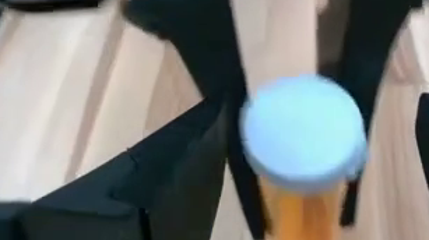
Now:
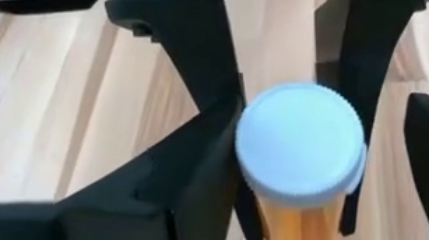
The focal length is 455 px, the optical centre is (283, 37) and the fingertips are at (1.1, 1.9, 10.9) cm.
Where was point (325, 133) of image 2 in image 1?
[326, 122]
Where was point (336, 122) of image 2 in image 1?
[336, 112]
